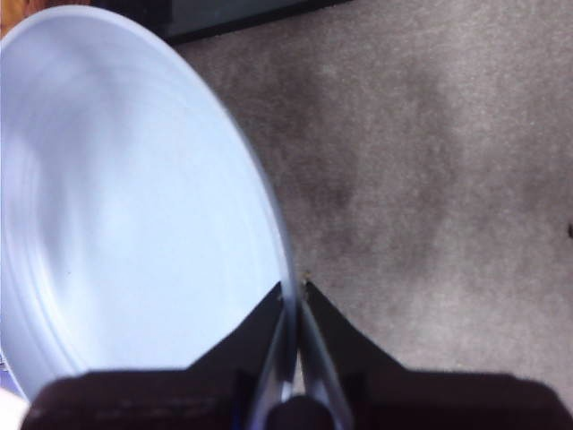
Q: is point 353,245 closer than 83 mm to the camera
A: no
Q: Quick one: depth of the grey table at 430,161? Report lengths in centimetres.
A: About 18.9 cm from the camera.
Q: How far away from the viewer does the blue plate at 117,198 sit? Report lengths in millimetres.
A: About 189 mm from the camera.
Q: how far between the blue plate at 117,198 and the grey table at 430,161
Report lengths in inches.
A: 5.8 in
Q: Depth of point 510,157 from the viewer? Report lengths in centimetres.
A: Point 510,157 sits about 17.3 cm away.
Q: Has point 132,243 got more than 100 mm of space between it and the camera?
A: yes
